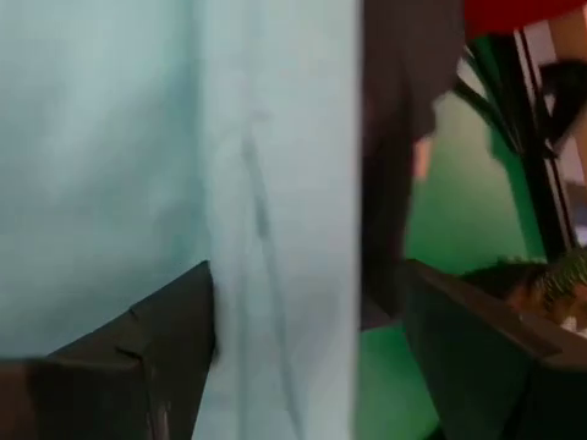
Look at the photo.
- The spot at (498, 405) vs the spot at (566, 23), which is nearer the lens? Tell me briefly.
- The spot at (498, 405), by the look of it.
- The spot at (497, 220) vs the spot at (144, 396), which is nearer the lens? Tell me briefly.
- The spot at (144, 396), by the look of it.
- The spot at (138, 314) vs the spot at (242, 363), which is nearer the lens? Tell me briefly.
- The spot at (138, 314), by the look of it.
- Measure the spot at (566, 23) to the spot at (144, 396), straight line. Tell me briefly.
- Somewhere around 41.4 centimetres.
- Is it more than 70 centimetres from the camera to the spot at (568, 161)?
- no
